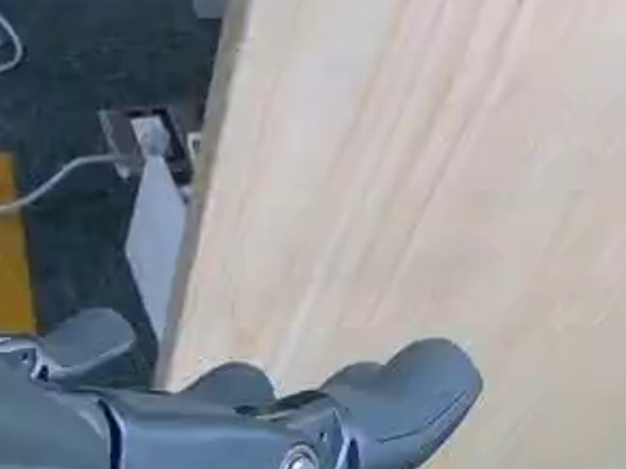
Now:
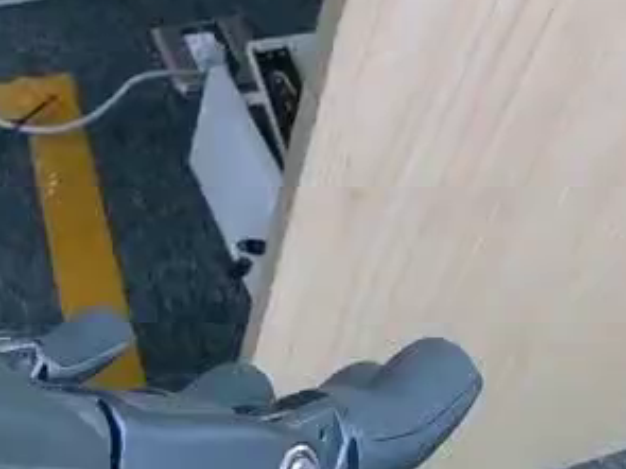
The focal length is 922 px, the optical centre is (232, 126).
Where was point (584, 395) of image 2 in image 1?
out of view
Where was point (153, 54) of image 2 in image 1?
[98, 137]
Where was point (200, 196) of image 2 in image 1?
[133, 288]
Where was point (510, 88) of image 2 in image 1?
[410, 227]
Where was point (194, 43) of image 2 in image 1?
[140, 127]
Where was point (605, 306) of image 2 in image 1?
[528, 439]
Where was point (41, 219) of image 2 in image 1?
out of view
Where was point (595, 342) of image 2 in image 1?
out of view
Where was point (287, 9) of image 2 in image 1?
hidden
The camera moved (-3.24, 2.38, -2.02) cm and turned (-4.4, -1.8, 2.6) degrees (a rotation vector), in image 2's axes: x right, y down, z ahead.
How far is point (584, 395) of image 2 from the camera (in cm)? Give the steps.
In image 1: out of view, so can't triangulate
Depth: about 68.9 cm
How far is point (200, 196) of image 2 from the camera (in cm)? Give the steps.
In image 1: (133, 288)
Lens distortion: small
Without the rotation = (133, 288) rotated by (4.4, 1.8, -2.6) degrees = (169, 219)
Parallax in x = 169 - 200 = -31 px
Pixels from centre = 169 - 232 = -63 px
Depth = (focal length * move right - pixels from centre * move ahead) / parallax = (922 * (-3.24) - (-63) * (-2.02)) / (-31) = (-2987.28 - 127.26) / (-31) = -3114.54 / (-31) = 100.5 cm
